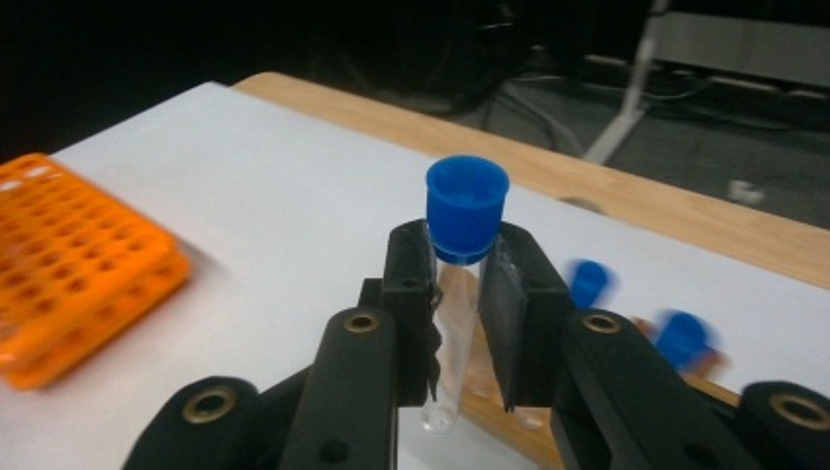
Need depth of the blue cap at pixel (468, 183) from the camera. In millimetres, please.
76 mm.

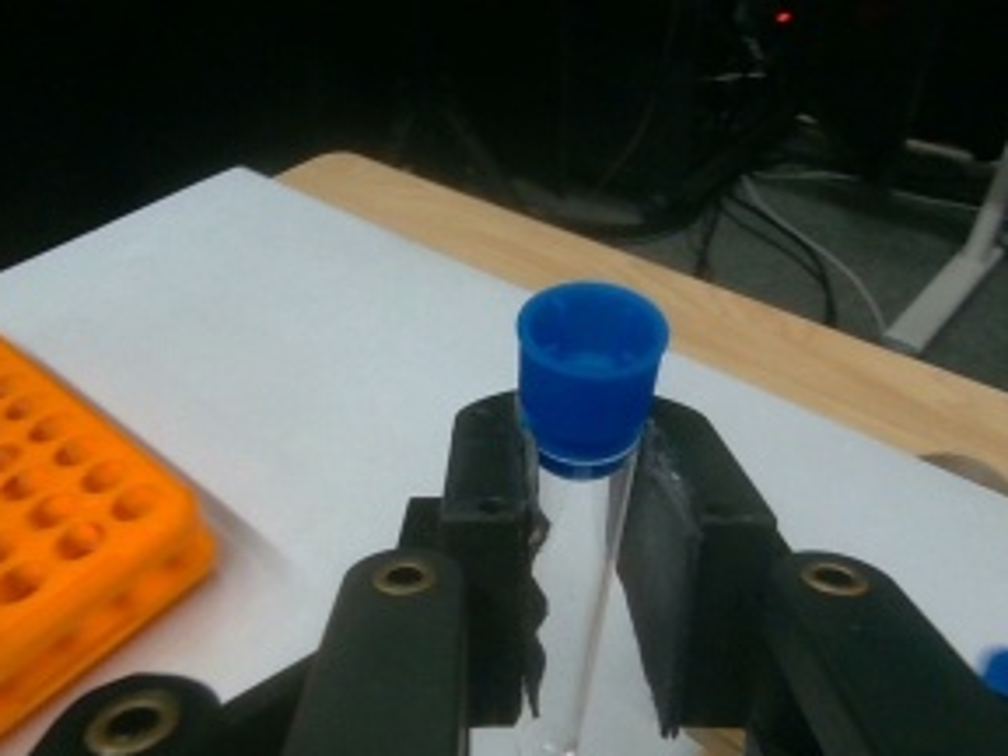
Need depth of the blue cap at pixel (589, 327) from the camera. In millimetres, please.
80 mm.

